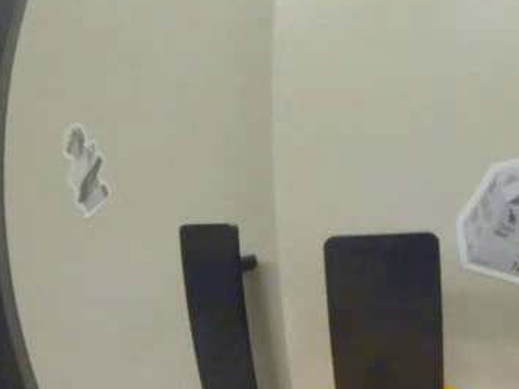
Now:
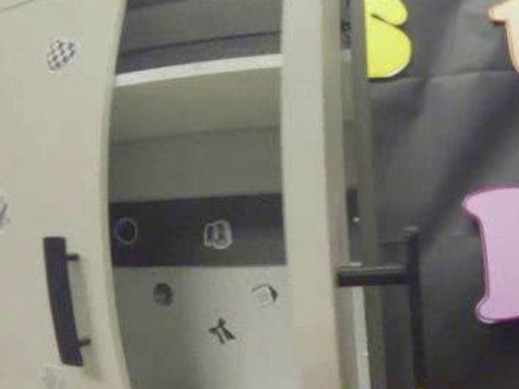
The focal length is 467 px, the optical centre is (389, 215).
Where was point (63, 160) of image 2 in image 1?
[224, 73]
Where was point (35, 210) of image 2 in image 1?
[162, 171]
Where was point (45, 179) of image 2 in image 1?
[184, 111]
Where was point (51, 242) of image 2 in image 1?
[209, 236]
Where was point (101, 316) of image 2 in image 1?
[313, 376]
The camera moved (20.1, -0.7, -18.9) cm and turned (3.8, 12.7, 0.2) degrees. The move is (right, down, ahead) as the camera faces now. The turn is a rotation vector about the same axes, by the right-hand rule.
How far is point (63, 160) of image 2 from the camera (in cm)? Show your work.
In image 1: (224, 73)
Lens distortion: too large to triangulate
Estimated depth ≈ 39.5 cm
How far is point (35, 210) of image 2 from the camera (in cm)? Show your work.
In image 1: (162, 171)
Lens distortion: too large to triangulate
Estimated depth ≈ 39.1 cm
